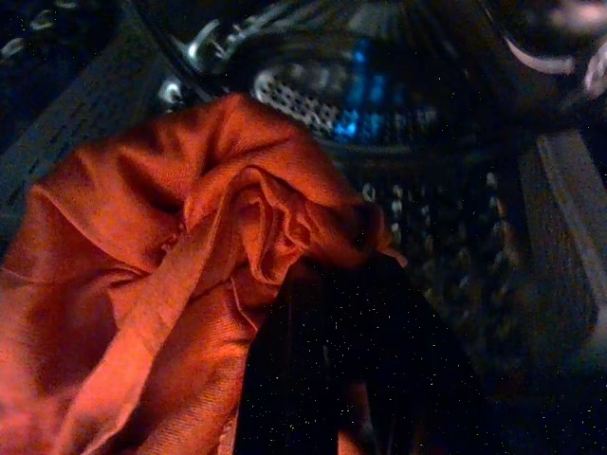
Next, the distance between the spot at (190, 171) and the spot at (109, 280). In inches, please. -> 1.8 inches
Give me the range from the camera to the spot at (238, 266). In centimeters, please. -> 10.8 centimeters
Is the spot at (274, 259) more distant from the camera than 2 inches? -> Yes
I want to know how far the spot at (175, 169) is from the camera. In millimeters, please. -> 108 millimeters
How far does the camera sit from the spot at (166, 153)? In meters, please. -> 0.108 meters
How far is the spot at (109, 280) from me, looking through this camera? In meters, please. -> 0.120 meters
